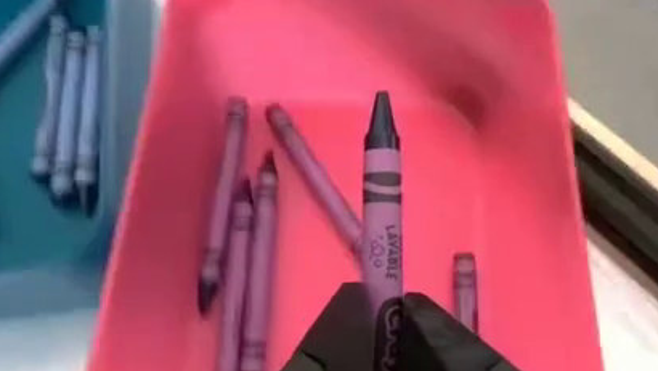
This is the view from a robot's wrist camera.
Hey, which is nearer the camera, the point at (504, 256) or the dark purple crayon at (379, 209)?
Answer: It looks like the dark purple crayon at (379, 209) is nearer.
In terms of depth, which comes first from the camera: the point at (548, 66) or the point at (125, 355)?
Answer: The point at (125, 355), it seems.
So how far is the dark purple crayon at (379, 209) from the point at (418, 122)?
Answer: Straight line: 14.4 cm.
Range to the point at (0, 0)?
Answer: 26.9 cm or so.
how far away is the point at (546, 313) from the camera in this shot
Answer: Somewhere near 14.9 cm.
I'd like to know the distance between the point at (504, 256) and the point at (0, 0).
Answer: Straight line: 27.1 cm.
